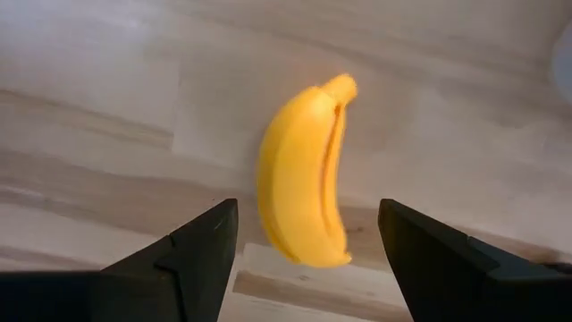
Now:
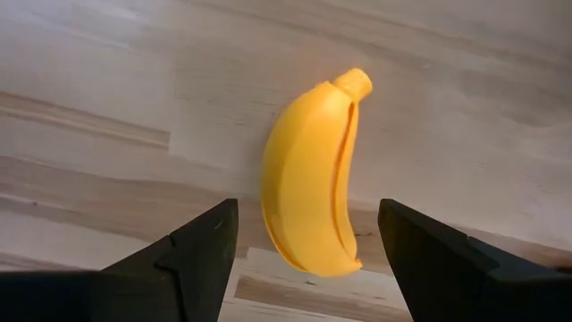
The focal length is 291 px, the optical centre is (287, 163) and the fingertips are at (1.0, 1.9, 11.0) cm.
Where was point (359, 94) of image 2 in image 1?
[345, 98]
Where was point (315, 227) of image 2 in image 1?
[306, 224]
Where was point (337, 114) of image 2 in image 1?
[323, 117]
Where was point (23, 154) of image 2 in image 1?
[36, 151]
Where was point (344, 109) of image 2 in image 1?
[329, 112]
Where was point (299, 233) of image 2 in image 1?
[292, 229]
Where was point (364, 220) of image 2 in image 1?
[354, 216]
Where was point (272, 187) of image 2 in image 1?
[266, 185]
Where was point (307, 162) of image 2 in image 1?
[297, 159]
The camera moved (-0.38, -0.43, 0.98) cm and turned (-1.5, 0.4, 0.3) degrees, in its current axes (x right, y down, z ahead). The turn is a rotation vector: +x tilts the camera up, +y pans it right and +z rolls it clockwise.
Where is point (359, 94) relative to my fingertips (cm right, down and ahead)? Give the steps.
Match in image 1: (345, 98)
Lens distortion: small
With the camera's turn undone = (345, 98) rotated by (1.5, -0.4, -0.3) degrees = (343, 90)
Parallax in x = 343 − 359 = -16 px
Pixels from centre = 343 − 287 = 56 px
Depth = (focal length × move right − pixels from centre × move ahead) / parallax = (291 × (-0.38) − 56 × 0.98) / (-16) = (-110.58 − 54.88) / (-16) = -165.46 / (-16) = 10.3 cm
Right of the camera = (x − centre x) × depth / focal length = (359 − 287) × 10.3 / 291 = 2.5 cm
Down from the camera = (y − centre y) × depth / focal length = (94 − 163) × 10.3 / 291 = -2.4 cm
Offset = (right, down, depth) − fingertips = (2.5, -2.4, 10.3) − (1.0, 1.9, 11.0) = (1.5, -4.3, -0.7) cm
Is that point where the fingertips would close? no
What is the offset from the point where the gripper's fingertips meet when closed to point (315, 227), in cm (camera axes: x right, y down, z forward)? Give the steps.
Match in image 1: (306, 224)
Lens distortion: small
With the camera's turn undone = (306, 224) rotated by (1.5, -0.4, -0.3) degrees = (304, 216)
Parallax in x = 304 − 315 = -11 px
Pixels from centre = 304 − 287 = 17 px
Depth = (focal length × move right − pixels from centre × move ahead) / parallax = (291 × (-0.38) − 17 × 0.98) / (-11) = (-110.58 − 16.66) / (-11) = -127.24 / (-11) = 11.6 cm
Right of the camera = (x − centre x) × depth / focal length = (315 − 287) × 11.6 / 291 = 1.1 cm
Down from the camera = (y − centre y) × depth / focal length = (227 − 163) × 11.6 / 291 = 2.6 cm
Offset = (right, down, depth) − fingertips = (1.1, 2.6, 11.6) − (1.0, 1.9, 11.0) = (0.1, 0.7, 0.6) cm
Is that point where the fingertips would close? yes
